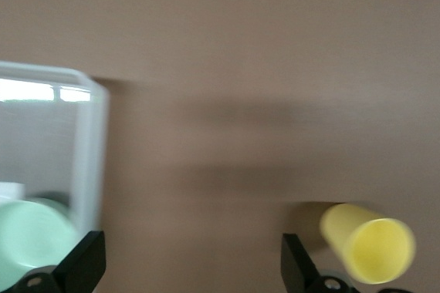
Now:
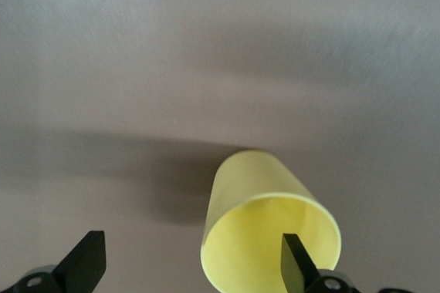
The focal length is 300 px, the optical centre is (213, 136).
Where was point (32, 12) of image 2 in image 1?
[231, 144]
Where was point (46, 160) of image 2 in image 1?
[228, 223]
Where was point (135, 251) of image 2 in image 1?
[276, 278]
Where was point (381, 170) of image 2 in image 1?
[411, 209]
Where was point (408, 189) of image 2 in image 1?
[428, 219]
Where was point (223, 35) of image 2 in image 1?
[323, 146]
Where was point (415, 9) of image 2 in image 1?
[411, 126]
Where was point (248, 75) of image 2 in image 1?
[337, 165]
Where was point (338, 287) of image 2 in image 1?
on the gripper
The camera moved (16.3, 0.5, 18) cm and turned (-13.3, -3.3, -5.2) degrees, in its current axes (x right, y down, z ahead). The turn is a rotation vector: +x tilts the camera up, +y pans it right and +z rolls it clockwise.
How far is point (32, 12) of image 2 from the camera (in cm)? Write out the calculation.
In image 1: (231, 144)
Lens distortion: small
Without the rotation = (231, 144) rotated by (13.3, 3.3, 5.2) degrees = (251, 76)
Shift in x = 251 - 32 = 219 px
Pixels from centre = 251 - 213 = 38 px
Depth = (focal length * move right - pixels from centre * move ahead) / shift = (300 * 16.3 - 38 * 18) / 219 = (4890 - 684) / 219 = 4206 / 219 = 19.2 cm
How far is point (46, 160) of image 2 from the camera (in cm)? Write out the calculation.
In image 1: (228, 223)
Lens distortion: small
Without the rotation = (228, 223) rotated by (13.3, 3.3, 5.2) degrees = (240, 153)
Shift in x = 240 - 46 = 194 px
Pixels from centre = 240 - 213 = 27 px
Depth = (focal length * move right - pixels from centre * move ahead) / shift = (300 * 16.3 - 27 * 18) / 194 = (4890 - 486) / 194 = 4404 / 194 = 22.7 cm
